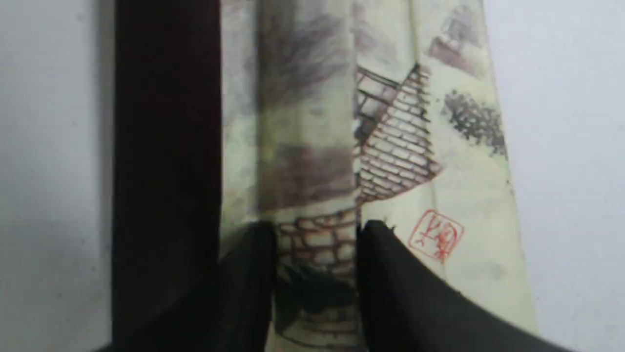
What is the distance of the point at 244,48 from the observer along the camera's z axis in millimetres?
111

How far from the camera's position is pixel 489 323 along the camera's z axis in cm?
7.0

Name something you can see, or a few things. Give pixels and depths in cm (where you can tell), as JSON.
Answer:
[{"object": "dark maroon rib", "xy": [166, 147], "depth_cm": 11.6}, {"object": "painted leaf", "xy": [478, 122]}]

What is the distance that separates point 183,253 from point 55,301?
0.121 ft

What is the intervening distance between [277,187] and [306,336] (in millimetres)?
39

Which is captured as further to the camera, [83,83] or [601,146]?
[601,146]

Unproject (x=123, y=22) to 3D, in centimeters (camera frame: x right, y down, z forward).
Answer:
(-4.3, -3.0, 10.4)

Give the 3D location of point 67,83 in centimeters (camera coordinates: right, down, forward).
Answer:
(-5.6, -1.5, 10.3)

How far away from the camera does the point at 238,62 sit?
0.366 feet

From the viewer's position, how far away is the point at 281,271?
0.115 m

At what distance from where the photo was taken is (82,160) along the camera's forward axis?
0.109m

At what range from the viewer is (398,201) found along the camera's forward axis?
0.449ft

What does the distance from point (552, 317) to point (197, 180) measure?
0.133 m

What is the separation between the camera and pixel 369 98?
12.8 cm

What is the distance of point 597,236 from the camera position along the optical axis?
0.486 ft

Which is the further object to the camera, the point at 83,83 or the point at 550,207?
the point at 550,207

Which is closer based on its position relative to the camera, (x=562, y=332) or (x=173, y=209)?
(x=173, y=209)

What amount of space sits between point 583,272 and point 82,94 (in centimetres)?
16.5
